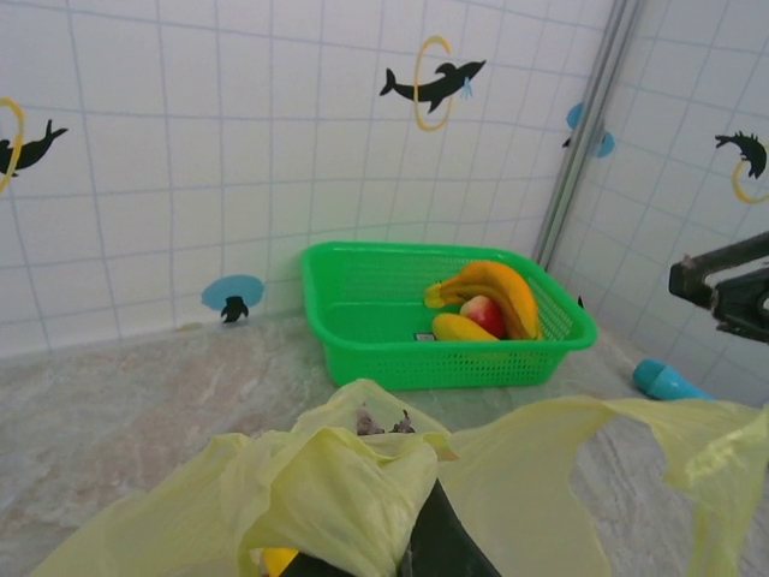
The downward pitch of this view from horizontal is 29 degrees.
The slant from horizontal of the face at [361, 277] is 79 degrees.
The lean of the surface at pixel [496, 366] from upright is 17 degrees.
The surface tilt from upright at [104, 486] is 90 degrees.
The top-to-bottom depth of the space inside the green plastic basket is 92 millimeters.
